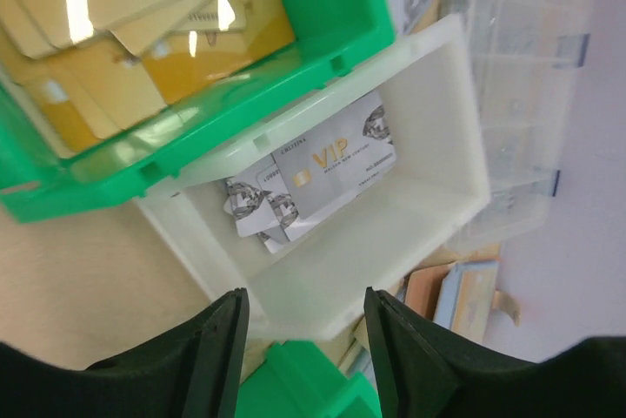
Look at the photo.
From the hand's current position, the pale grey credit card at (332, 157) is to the right.
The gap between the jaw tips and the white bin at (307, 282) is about 9.0 centimetres.
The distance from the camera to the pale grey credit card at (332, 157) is 24.8 centimetres.
